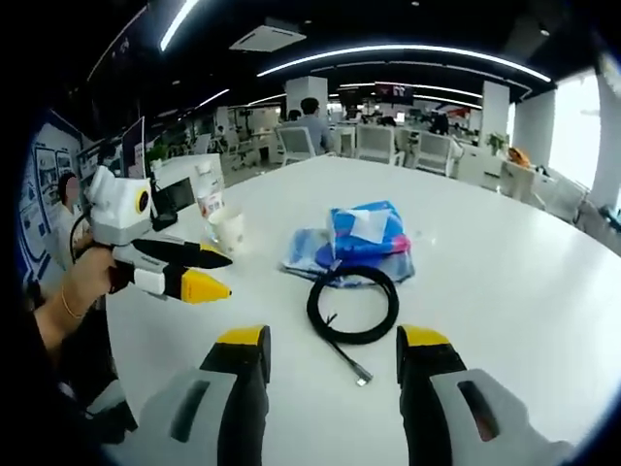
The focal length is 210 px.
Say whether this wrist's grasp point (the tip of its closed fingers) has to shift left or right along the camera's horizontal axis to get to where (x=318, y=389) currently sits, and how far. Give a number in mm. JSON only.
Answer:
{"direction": "left", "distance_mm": 21}

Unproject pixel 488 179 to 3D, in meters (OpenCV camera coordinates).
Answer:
(2.318, -0.831, 2.196)

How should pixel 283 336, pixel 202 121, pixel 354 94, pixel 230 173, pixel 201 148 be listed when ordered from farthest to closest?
1. pixel 202 121
2. pixel 230 173
3. pixel 354 94
4. pixel 201 148
5. pixel 283 336

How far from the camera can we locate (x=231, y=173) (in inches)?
147.70

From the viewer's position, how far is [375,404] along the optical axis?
0.519 feet

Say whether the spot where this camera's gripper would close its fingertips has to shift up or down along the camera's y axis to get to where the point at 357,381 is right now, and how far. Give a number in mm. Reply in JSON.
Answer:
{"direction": "down", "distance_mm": 105}

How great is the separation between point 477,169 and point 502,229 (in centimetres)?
258.1

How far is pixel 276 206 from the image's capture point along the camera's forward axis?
0.563 meters

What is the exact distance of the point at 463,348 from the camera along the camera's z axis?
0.644ft

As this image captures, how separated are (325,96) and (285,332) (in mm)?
5892

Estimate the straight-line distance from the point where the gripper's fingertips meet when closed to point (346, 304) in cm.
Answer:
15.7

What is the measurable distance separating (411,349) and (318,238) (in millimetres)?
323

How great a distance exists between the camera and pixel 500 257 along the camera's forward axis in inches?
13.08

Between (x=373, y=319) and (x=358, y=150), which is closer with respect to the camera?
(x=373, y=319)

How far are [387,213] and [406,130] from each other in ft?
9.153

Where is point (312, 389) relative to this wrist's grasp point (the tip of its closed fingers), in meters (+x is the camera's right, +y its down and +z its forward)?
(-0.027, 0.112, 0.051)

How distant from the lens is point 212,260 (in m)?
0.244

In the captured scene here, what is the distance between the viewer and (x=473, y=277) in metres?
0.299

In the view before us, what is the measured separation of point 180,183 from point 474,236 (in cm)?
210.0

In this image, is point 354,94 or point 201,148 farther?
point 354,94

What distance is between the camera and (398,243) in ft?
1.071

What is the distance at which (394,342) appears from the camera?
223mm

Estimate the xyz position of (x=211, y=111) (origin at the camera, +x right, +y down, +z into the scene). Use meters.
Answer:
(-3.339, -3.607, 4.365)

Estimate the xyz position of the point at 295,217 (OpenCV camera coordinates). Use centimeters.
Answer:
(-7.8, -4.6, 49.9)

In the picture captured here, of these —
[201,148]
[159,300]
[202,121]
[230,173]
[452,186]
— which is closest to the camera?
[159,300]

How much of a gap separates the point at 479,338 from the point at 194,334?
15.98 inches

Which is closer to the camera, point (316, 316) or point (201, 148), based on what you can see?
point (316, 316)
